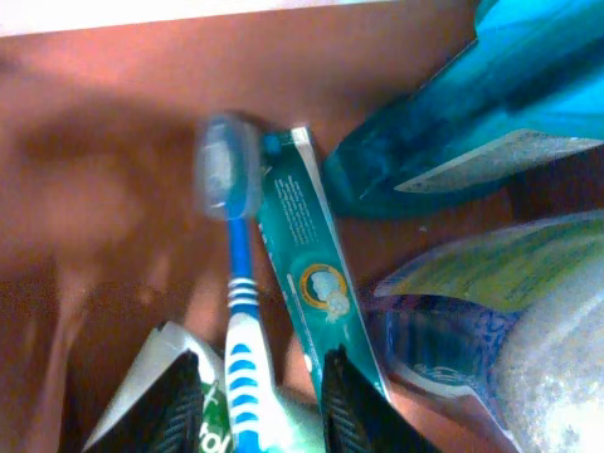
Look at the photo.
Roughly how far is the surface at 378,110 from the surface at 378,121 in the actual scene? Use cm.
0.9
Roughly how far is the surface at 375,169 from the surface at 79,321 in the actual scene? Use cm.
11.9
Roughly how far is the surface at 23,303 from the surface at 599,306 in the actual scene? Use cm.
14.1
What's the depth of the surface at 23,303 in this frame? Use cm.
11.5
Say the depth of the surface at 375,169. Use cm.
13.9
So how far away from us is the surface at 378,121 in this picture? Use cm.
14.5
